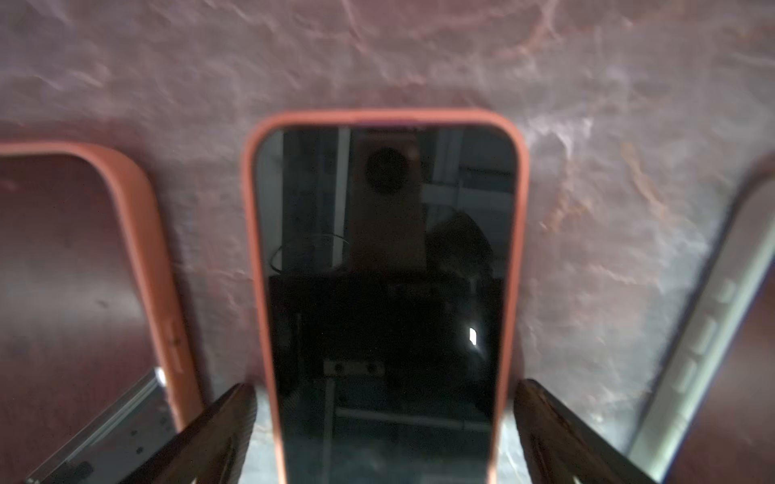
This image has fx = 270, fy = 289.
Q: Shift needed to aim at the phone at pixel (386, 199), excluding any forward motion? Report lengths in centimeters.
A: Right by 0.0 cm and up by 6.2 cm.
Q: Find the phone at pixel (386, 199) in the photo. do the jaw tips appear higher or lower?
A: Lower.
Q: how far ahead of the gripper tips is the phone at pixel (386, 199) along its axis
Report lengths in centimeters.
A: 1.3 cm.
